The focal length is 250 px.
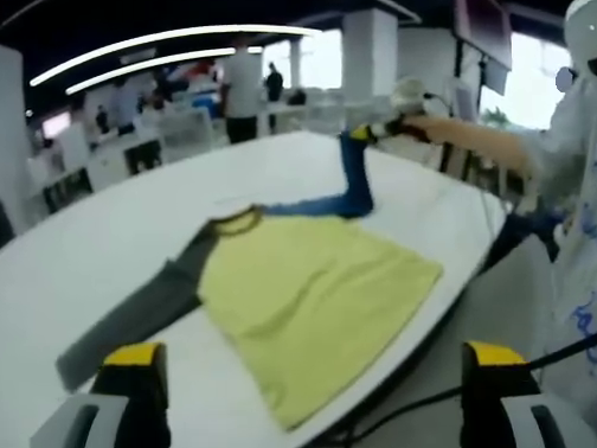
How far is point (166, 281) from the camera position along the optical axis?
409mm

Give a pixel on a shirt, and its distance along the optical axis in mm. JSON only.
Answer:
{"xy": [308, 289], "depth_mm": 393}

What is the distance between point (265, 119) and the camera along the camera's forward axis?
2.648 m

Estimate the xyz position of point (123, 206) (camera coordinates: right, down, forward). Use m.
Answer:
(-0.596, -0.069, 0.708)

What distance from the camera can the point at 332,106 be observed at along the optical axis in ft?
8.910

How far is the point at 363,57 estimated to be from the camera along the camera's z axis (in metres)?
3.633

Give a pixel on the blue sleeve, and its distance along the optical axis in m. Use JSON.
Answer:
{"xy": [357, 186], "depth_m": 0.580}

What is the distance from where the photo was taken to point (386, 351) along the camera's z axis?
29.0 cm

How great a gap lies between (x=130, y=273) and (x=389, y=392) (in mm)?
514

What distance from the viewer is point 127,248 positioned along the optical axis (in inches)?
20.04

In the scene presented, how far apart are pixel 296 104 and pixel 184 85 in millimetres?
3477

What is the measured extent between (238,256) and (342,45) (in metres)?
4.893

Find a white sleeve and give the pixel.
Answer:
[557, 149]

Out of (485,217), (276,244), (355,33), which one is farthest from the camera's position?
(355,33)

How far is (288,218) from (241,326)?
30.7 cm

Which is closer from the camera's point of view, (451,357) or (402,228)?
(451,357)

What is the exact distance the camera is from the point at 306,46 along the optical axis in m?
4.758

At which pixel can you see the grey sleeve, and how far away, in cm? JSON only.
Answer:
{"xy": [137, 325], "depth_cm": 32.4}

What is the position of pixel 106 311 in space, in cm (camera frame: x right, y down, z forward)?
(-36.1, 15.1, 34.4)

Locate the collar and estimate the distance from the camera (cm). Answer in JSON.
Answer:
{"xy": [236, 219], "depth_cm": 57.8}

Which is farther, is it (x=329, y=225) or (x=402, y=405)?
(x=329, y=225)

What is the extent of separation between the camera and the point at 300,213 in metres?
0.596
